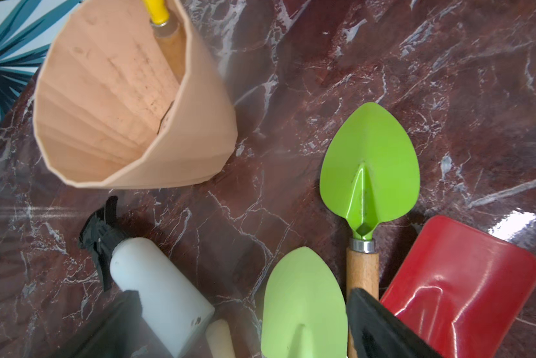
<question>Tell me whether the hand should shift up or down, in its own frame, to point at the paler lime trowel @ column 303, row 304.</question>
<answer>down</answer>
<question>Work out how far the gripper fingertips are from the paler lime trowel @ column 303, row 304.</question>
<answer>12.5 centimetres</answer>
